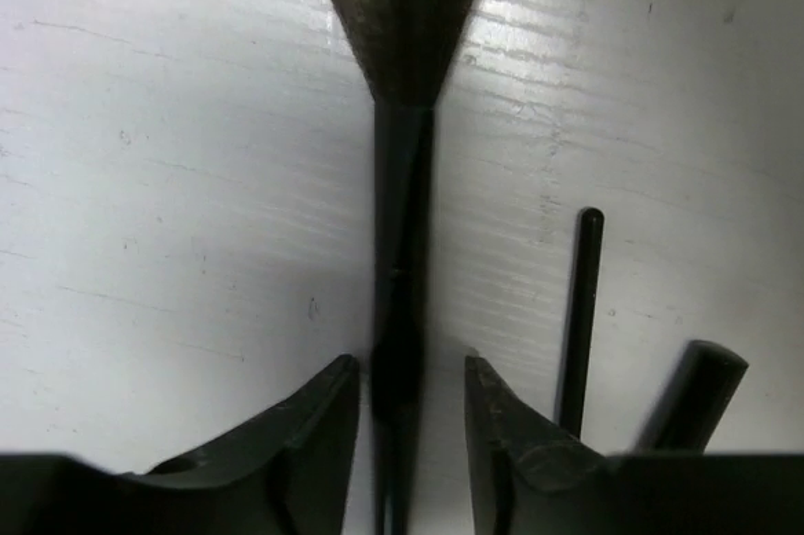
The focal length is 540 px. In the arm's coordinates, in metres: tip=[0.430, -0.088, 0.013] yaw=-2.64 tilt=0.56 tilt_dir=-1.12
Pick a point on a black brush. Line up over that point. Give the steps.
Black brush: pixel (402, 19)
Going straight down, the gripper lands at: (410, 368)
Gap right in the picture ≈ -0.001 m
Gap up in the picture ≈ 0.086 m
Picture right, in the arm's axes = (cos(yaw), sin(yaw)) = (cos(-2.64), sin(-2.64)) = (-0.877, -0.481)
Picture up, in the arm's axes = (-sin(yaw), cos(yaw)) = (0.481, -0.877)
Move = gap right * picture right + gap up * picture up = -0.001 * (-0.877, -0.481) + 0.086 * (0.481, -0.877) = (0.042, -0.075) m
Target = tip + move = (0.430, -0.088) + (0.042, -0.075) = (0.472, -0.163) m
Length of the move = sqrt(0.042^2 + (-0.075)^2) = 0.086 m
Lined up to begin with (within 0.02 m)? 0.086 >= 0.02, so no
